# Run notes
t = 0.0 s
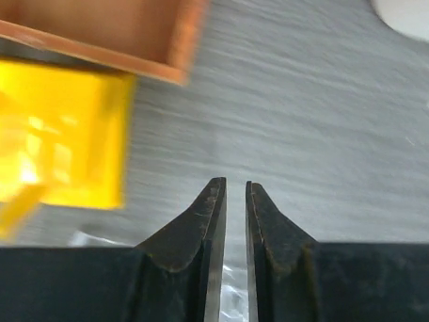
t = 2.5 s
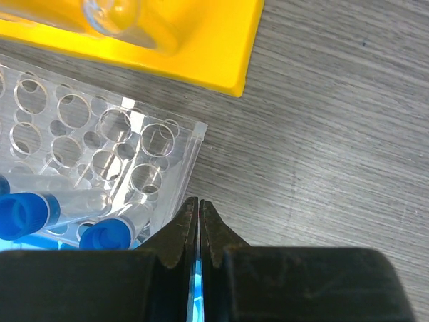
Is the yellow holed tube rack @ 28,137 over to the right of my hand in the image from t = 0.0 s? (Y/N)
N
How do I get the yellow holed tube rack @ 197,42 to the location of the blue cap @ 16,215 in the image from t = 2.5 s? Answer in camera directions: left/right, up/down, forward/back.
left by 7.2 centimetres, down by 7.4 centimetres and back by 1.0 centimetres
